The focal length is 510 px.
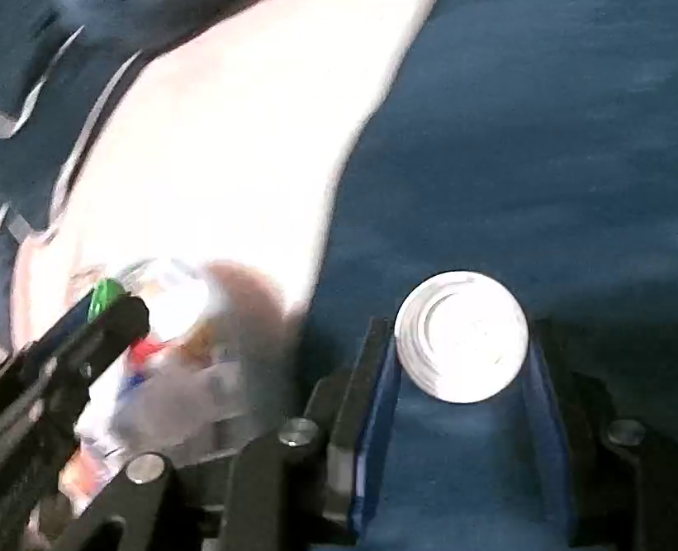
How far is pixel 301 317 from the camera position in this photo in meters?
0.339

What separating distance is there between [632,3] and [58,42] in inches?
30.77

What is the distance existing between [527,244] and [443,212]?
0.057 meters

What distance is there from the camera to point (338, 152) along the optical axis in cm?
35.5

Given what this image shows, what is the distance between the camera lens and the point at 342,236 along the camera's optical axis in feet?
1.098

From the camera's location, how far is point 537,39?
28.3 centimetres

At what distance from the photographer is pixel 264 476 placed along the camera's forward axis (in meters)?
0.078

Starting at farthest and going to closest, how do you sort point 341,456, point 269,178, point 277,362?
point 269,178 → point 277,362 → point 341,456

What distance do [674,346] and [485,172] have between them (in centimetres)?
14.5

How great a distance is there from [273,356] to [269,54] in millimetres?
294

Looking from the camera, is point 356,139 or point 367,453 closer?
point 367,453

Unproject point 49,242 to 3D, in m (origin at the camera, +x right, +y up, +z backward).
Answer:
(-0.420, 0.034, -0.645)

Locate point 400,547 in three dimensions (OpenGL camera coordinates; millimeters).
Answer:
(26, -154, -259)

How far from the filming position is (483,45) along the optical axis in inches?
12.15

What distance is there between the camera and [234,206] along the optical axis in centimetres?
41.6

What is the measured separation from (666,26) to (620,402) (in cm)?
21.8

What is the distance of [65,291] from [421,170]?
0.499 meters

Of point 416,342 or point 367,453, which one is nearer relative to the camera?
point 367,453

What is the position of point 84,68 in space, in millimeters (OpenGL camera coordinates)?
(-400, 287, -657)

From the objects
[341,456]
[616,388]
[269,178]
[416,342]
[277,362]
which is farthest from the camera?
[269,178]

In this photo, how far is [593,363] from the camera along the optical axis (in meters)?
0.214

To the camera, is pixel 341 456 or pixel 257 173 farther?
pixel 257 173

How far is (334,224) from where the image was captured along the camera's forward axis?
1.120 ft
